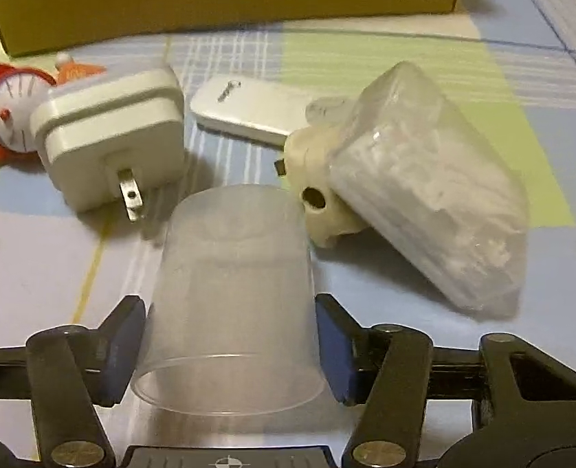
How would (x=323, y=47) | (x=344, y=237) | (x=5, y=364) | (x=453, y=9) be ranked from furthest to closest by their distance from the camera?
(x=453, y=9) → (x=323, y=47) → (x=344, y=237) → (x=5, y=364)

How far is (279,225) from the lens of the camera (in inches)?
5.82

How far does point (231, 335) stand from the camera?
0.380 feet

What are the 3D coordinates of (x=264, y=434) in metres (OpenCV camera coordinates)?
(-0.006, 0.067, 0.163)

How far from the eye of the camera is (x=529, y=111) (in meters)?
0.287

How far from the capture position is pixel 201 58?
12.21 inches

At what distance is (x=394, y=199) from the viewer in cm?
17.5

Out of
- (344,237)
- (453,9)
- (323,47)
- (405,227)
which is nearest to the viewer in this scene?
(405,227)

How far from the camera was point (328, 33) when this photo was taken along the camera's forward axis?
335 mm

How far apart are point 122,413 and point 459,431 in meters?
0.117

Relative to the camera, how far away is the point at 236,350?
113 millimetres

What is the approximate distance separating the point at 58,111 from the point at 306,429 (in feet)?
0.478

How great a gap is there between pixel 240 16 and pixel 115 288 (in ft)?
0.713

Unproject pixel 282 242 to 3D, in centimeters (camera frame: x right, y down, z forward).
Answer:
(-0.1, 0.2, 14.2)

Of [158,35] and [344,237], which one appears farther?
[158,35]

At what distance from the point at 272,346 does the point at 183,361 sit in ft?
0.067

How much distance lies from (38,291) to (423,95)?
172mm

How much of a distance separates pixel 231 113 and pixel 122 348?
17.2 cm

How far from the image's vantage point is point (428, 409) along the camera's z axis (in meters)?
0.167

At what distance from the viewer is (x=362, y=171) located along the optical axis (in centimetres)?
17.5

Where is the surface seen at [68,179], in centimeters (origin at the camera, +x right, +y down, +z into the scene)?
(-8.8, -2.1, 19.2)

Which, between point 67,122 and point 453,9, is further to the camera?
point 453,9

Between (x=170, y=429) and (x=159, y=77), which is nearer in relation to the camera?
(x=170, y=429)
